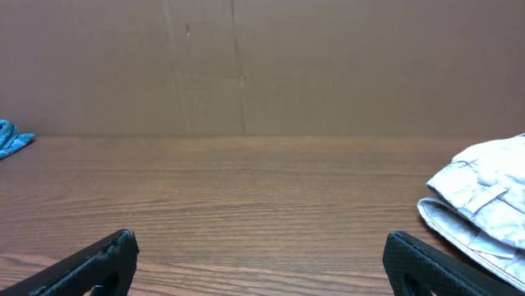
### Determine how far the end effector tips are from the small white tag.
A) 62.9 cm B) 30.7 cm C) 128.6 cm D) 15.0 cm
B

